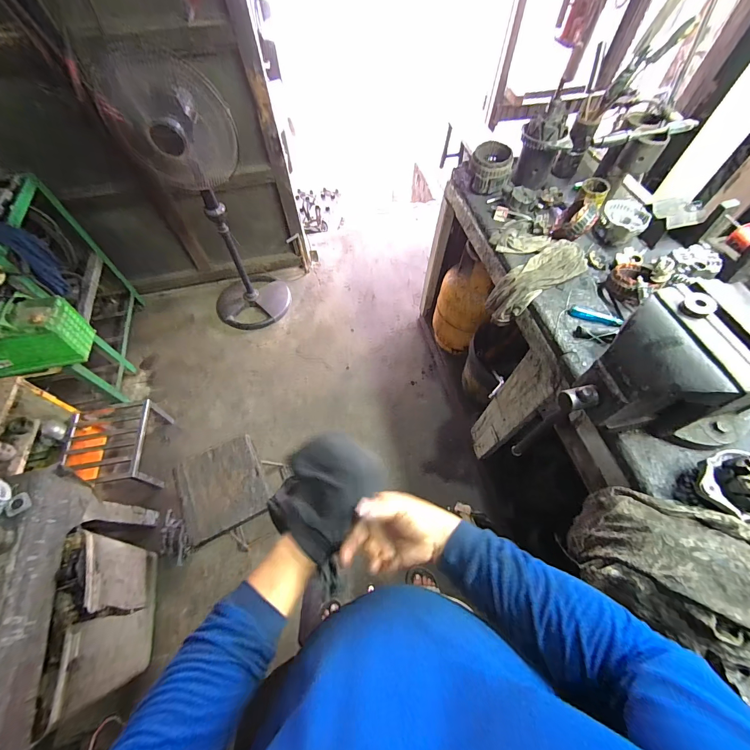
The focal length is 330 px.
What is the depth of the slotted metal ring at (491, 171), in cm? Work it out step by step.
Edges: (490, 140), (490, 194)
Real size ≈ 18.5 cm
Size in the image = 194 − 140 = 54 px
Distance from the camera = focal length × real size / size in the image = 330 × 18.5 / 54 = 113.1 cm
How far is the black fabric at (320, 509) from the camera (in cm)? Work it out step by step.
Edges: (370, 452), (301, 550)
Real size ≈ 16.1 cm
Size in the image = √((370 − 301)² + (550 − 452)²) = 120 px
Distance from the camera = focal length × real size / size in the image = 330 × 16.1 / 120 = 44.3 cm
